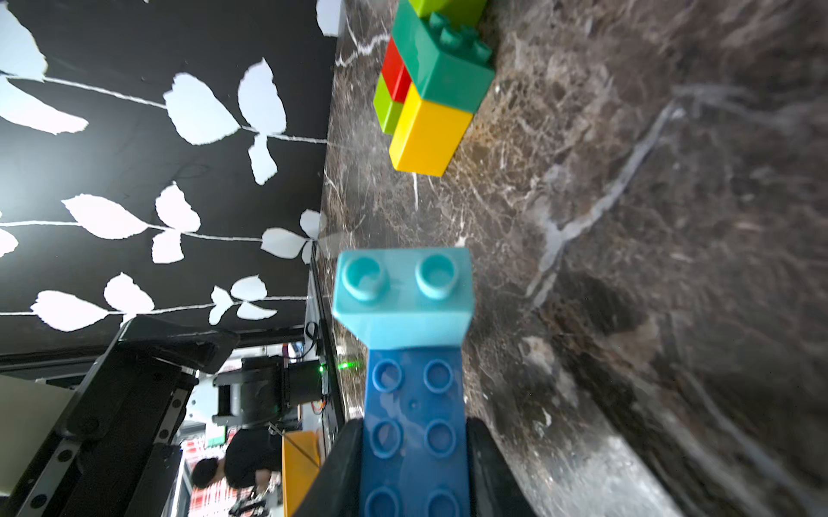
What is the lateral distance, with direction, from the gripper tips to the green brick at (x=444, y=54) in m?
0.013 m to the right
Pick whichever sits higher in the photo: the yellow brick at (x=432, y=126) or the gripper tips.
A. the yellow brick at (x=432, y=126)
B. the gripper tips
A. the yellow brick at (x=432, y=126)
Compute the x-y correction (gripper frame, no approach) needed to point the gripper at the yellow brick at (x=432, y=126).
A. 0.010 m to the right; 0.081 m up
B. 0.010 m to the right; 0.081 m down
A. 0.010 m to the right; 0.081 m up
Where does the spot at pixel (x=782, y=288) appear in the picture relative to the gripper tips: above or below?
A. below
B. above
B. above
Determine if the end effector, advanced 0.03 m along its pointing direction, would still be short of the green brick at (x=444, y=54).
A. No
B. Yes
B. Yes
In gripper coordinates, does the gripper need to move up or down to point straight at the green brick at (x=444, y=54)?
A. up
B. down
A. up
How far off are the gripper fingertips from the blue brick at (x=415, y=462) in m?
0.015 m
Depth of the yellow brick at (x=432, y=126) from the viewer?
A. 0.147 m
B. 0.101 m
A. 0.147 m
